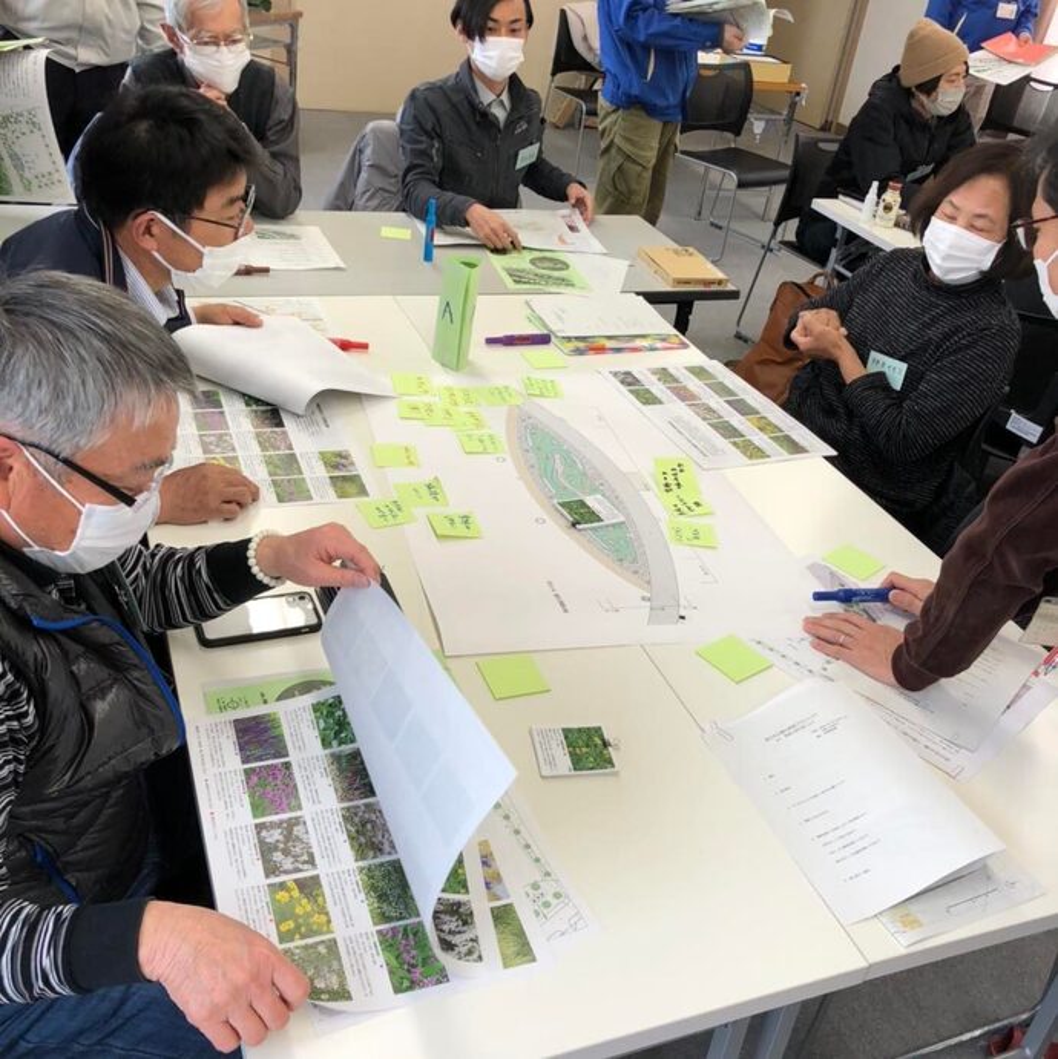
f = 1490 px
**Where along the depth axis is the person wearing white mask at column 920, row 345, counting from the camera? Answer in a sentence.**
Along the camera's viewing axis, the person wearing white mask at column 920, row 345 is 2.73 m out.

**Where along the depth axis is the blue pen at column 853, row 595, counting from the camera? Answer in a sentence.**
Along the camera's viewing axis, the blue pen at column 853, row 595 is 2.14 m out.

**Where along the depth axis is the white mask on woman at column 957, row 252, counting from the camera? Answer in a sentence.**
Along the camera's viewing axis, the white mask on woman at column 957, row 252 is 2.65 m out.

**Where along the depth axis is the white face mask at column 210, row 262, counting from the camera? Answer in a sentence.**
Along the camera's viewing axis, the white face mask at column 210, row 262 is 2.40 m out.

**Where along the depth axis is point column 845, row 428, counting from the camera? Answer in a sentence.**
Along the camera's viewing axis, point column 845, row 428 is 2.82 m out.

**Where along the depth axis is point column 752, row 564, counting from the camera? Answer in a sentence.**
Along the camera's viewing axis, point column 752, row 564 is 2.20 m out.

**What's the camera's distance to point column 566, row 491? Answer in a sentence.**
Point column 566, row 491 appears at a camera distance of 2.29 m.

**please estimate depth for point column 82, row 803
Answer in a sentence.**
In camera coordinates, point column 82, row 803 has a depth of 1.82 m.

